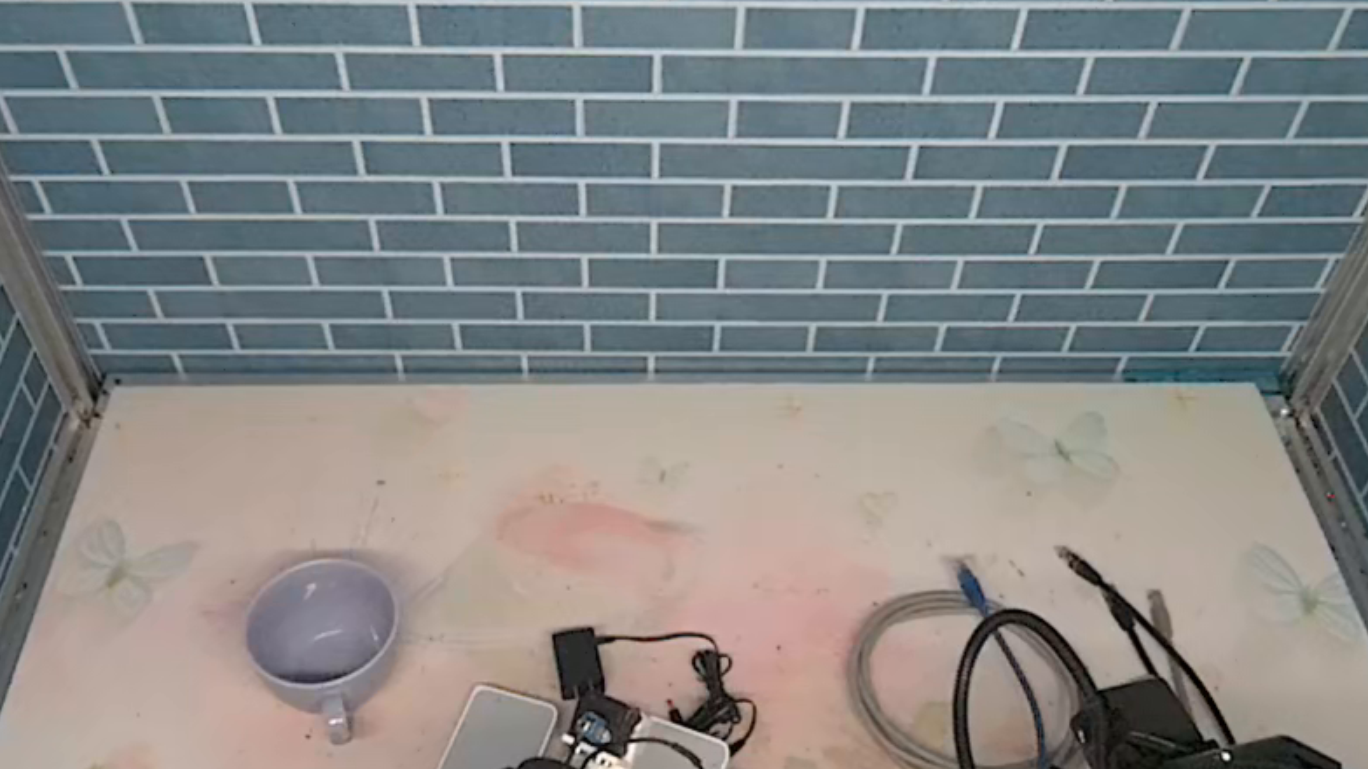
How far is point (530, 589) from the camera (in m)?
1.09
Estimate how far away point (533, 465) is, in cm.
117.8
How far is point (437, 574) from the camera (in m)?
1.10
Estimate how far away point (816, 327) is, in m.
1.23
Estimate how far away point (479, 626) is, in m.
1.05
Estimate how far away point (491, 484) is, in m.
1.17
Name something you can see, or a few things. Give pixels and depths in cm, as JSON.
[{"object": "lavender ceramic cup", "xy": [322, 633], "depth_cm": 103.4}]
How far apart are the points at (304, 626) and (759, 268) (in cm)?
51.1
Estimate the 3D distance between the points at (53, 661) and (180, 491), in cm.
18.5
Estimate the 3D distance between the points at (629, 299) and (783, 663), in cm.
38.4
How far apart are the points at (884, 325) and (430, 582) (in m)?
0.50
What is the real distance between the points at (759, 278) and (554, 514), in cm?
28.9
